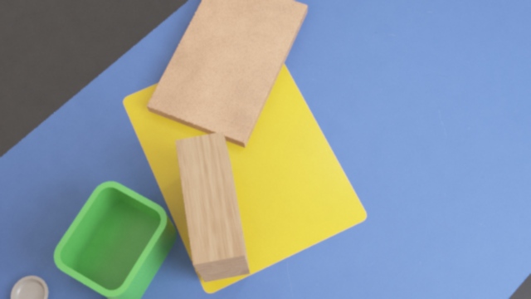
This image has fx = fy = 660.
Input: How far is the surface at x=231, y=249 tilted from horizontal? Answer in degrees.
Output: 0
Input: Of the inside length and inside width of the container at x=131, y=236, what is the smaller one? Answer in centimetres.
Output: 9
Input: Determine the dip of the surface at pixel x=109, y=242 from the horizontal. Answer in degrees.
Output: 0
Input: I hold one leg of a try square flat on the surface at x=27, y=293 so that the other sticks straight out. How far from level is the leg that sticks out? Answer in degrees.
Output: 90
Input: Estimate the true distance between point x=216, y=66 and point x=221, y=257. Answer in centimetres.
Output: 33
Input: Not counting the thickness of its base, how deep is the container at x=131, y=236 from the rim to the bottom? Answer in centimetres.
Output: 7
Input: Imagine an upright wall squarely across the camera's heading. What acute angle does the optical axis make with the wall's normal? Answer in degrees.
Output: 69
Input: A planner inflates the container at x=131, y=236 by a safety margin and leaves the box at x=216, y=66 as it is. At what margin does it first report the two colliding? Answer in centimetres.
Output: 14
